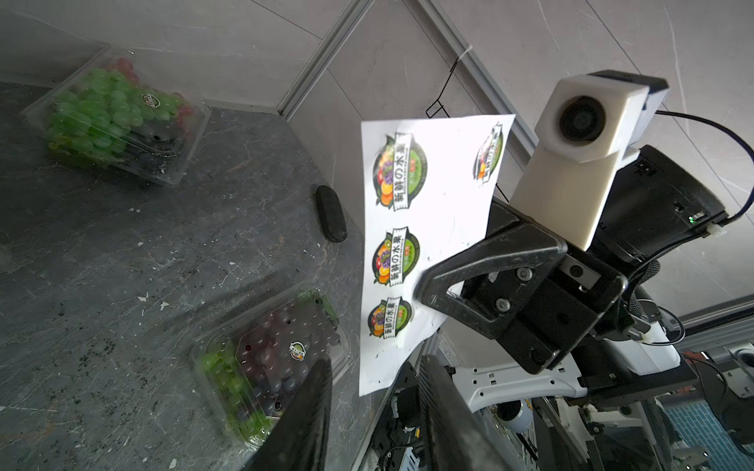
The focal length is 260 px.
Could you work out how far sideways the hand has to go to line up with the small round sticker located at (297,349) in cm? -> 10.9 cm to the left
Robot, how far forward along the gripper's axis is the dark-fruit box located at (255,357) from your fingertips in cm? -> 16.3 cm
fingertips to the small round sticker located at (297,349), forward component along the gripper's axis only in cm? -> 18.9 cm
Is the dark-fruit box located at (255,357) located at the right of the gripper, in this picture? -> no
